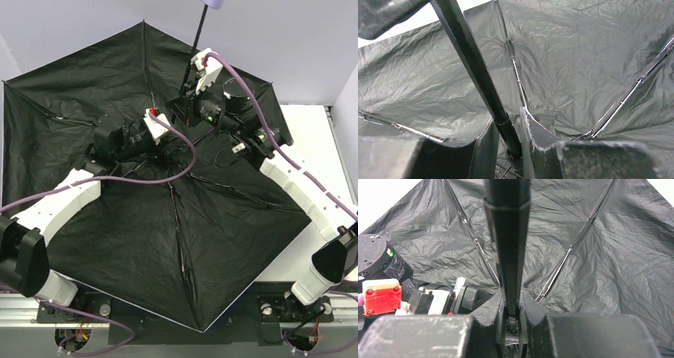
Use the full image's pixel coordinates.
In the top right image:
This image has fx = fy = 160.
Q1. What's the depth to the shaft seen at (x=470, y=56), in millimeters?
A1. 72 mm

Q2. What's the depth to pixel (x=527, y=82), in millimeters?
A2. 301 mm

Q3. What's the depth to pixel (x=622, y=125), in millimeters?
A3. 240 mm

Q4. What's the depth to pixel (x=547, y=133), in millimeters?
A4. 83 mm

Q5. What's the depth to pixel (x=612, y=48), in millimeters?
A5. 304 mm

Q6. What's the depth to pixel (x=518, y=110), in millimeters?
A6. 278 mm

